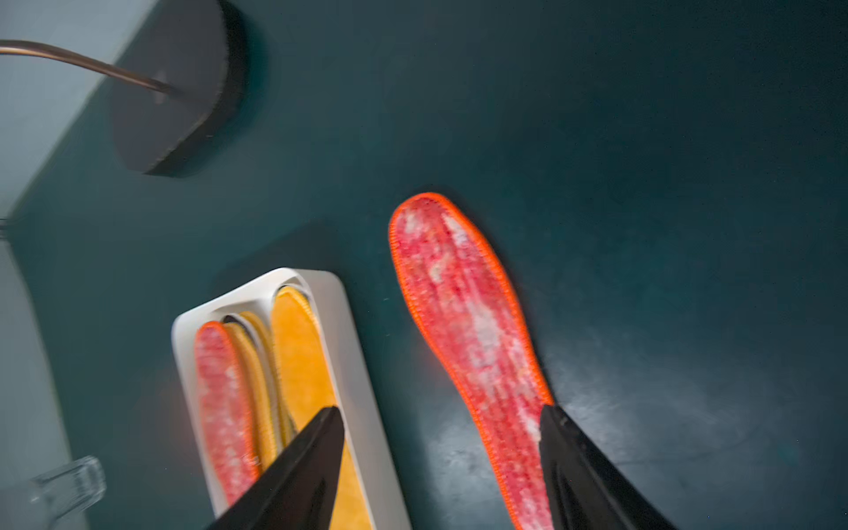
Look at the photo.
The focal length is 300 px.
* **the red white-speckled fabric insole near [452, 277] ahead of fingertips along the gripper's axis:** 12 cm
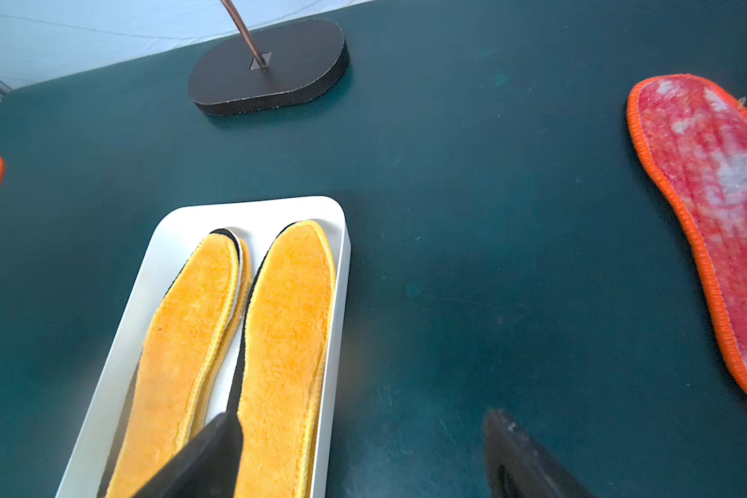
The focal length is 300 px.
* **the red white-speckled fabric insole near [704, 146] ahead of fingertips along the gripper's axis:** 18 cm
